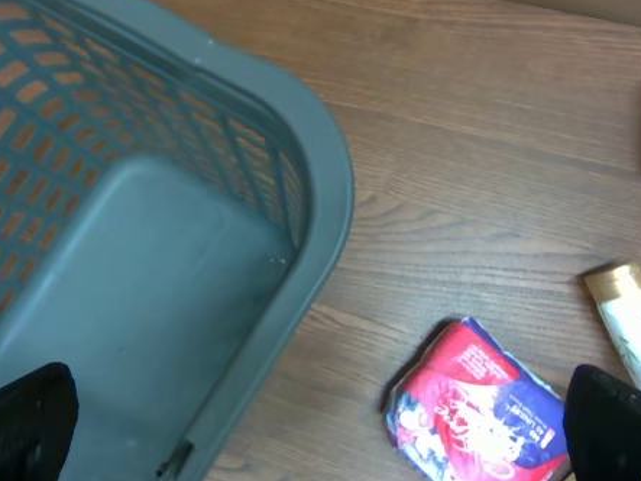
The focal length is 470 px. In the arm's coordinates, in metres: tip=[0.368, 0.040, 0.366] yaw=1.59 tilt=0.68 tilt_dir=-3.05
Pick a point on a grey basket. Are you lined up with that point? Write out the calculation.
Grey basket: pixel (100, 171)
Where the gripper would land, going straight down: (331, 342)
Error right in the picture ≈ -0.231 m
Error up in the picture ≈ 0.165 m
Picture right, in the arm's axes = (cos(yaw), sin(yaw)) = (cos(1.59), sin(1.59)) = (-0.019, 1.000)
Picture up, in the arm's axes = (-sin(yaw), cos(yaw)) = (-1.000, -0.019)
Move = error right × picture right + error up × picture up = -0.231 × (-0.019, 1.000) + 0.165 × (-1.000, -0.019) = (-0.161, -0.234) m
Goal = tip + move = (0.368, 0.040) + (-0.161, -0.234) = (0.207, -0.194) m
Distance to move = √((-0.161)² + (-0.234)²) = 0.284 m
Lined up (within 0.02 m)? 0.284 ≥ 0.02, so no
